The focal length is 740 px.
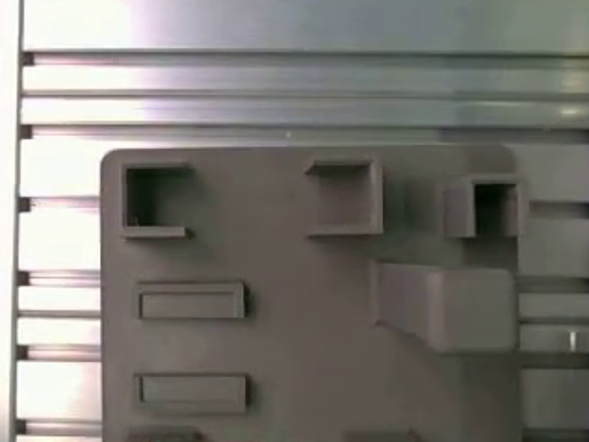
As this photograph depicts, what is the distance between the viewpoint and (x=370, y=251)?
391 mm

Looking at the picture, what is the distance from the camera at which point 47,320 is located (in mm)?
383

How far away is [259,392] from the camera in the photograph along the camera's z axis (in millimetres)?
383

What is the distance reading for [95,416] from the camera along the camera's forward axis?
38.3 cm

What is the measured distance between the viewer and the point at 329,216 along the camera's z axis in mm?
390

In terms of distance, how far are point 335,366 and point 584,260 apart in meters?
0.14

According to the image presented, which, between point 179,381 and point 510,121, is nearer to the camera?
point 179,381

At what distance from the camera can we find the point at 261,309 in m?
0.39

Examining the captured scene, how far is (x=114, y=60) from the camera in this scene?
392mm

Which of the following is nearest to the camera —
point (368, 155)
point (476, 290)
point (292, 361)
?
point (476, 290)

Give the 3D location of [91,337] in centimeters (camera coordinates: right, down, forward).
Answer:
(-10.9, 6.2, 38.5)

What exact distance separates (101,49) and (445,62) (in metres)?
0.19

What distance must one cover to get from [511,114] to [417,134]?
5.2cm

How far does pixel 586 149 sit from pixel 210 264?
209mm

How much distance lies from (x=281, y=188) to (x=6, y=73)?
16.2cm

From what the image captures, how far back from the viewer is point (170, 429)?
1.234 feet

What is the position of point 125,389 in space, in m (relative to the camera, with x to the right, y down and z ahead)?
(-0.088, 0.088, 0.377)

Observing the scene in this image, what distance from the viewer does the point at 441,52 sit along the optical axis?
40.6cm

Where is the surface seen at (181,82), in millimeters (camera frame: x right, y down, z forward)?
(-62, -75, 394)

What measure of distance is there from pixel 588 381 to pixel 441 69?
183 millimetres

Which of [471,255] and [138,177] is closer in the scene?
[138,177]

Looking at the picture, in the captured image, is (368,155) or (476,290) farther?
(368,155)

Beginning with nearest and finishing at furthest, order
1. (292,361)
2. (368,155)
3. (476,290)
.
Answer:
(476,290) < (368,155) < (292,361)
